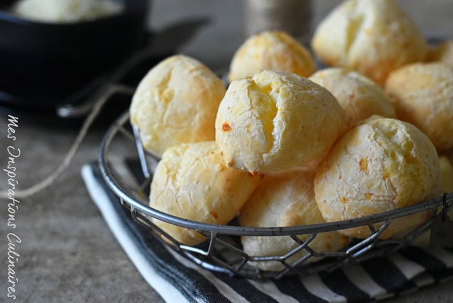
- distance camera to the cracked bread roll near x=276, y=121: 32.2 cm
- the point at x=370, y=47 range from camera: 40.7 cm
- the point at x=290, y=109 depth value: 32.3 cm
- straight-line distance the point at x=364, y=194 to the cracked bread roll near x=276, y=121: 4.7 cm
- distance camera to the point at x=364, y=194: 32.4 cm
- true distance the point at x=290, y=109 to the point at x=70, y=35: 20.7 cm
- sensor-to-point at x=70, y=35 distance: 48.1 cm
